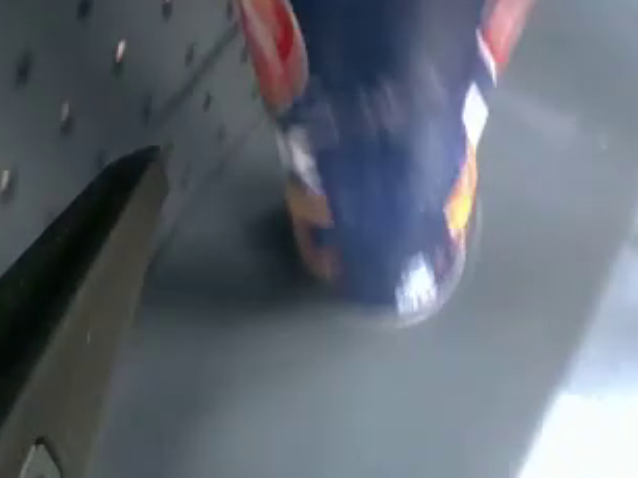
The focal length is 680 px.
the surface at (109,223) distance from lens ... 0.104 m.
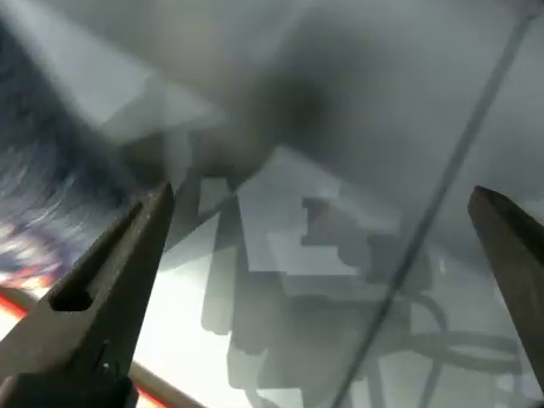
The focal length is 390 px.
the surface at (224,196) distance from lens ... 0.213 m.
